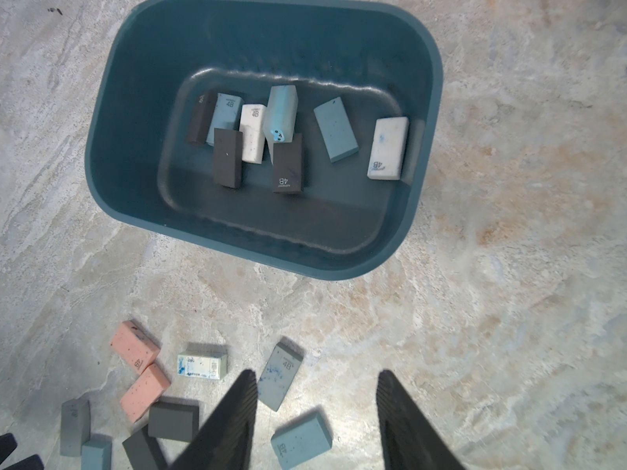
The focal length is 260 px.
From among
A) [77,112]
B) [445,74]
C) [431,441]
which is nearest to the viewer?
[431,441]

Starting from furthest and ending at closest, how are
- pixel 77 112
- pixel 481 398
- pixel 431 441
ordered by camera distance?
pixel 77 112 → pixel 481 398 → pixel 431 441

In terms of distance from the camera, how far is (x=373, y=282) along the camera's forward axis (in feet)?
0.70

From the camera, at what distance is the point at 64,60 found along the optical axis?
307 millimetres

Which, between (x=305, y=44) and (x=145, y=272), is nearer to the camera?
(x=305, y=44)

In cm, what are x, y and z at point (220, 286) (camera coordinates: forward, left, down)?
(24.4, 8.6, 4.4)

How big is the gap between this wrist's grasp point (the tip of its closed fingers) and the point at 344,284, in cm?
12.7

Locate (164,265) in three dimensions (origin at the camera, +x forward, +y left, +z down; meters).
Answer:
(0.258, 0.143, 0.027)

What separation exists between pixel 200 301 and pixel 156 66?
19.8cm

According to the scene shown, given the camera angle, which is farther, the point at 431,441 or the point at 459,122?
the point at 459,122

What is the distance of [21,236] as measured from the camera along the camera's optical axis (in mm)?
301

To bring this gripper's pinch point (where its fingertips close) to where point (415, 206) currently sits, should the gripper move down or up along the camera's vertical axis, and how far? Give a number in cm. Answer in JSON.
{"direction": "up", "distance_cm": 6.6}

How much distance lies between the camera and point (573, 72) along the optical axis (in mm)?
195

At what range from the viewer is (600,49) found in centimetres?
19.2

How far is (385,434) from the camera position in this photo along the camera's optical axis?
0.277ft

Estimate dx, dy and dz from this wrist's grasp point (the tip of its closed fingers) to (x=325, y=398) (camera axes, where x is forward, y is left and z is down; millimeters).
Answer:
(121, -7, 74)

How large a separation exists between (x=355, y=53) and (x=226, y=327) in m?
0.24

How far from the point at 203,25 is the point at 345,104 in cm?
12.7

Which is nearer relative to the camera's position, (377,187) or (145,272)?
(377,187)

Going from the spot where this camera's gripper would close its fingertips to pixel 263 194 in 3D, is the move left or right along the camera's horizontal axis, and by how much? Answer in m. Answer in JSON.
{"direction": "left", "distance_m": 0.047}

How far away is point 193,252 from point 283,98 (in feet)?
0.50

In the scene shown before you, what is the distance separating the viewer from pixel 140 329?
0.26 metres

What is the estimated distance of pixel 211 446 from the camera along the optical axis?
0.205 ft

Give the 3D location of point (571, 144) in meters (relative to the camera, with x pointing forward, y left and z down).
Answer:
(0.191, -0.192, -0.063)

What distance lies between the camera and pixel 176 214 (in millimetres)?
247

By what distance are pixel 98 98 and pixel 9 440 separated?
27.8 centimetres

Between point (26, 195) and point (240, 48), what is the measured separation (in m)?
0.29
